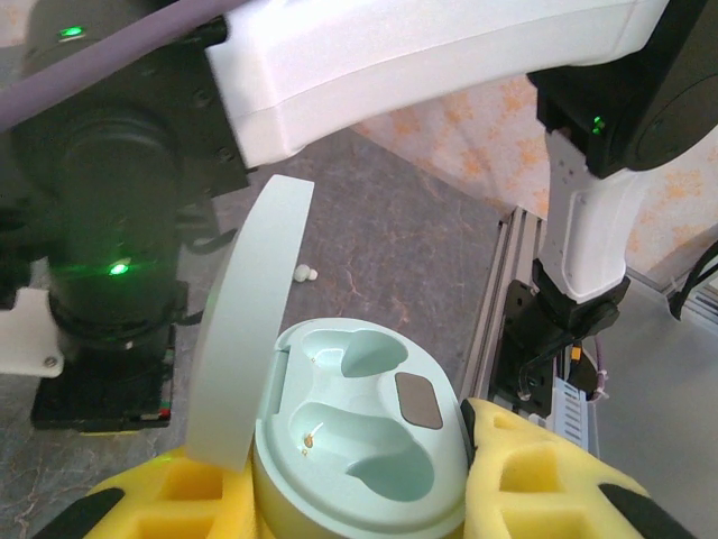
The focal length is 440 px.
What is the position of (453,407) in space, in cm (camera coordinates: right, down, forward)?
(2.0, 2.7, 8.7)

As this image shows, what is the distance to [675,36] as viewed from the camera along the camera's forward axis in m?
0.180

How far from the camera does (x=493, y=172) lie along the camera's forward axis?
2.501 ft

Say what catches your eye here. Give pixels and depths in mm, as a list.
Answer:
- charging case (359, 420): 79 mm

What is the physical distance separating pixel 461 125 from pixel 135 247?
670mm

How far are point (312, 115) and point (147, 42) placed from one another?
0.057 meters

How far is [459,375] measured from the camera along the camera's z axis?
470 mm

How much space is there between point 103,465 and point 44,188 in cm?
23.8

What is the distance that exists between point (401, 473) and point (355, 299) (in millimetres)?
418

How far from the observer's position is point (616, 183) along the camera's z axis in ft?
0.907

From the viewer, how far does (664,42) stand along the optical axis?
0.184 metres

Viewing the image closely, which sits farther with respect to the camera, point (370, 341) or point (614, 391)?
point (614, 391)

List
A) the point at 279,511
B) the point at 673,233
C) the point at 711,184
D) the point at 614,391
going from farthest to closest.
1. the point at 673,233
2. the point at 711,184
3. the point at 614,391
4. the point at 279,511

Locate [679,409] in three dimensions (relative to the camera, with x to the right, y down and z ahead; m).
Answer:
(0.418, 0.178, 0.561)

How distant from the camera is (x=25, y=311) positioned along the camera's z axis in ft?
0.796

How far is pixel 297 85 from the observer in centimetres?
15.0

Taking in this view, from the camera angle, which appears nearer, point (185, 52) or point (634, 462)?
point (185, 52)

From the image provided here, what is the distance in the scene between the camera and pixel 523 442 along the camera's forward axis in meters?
0.071
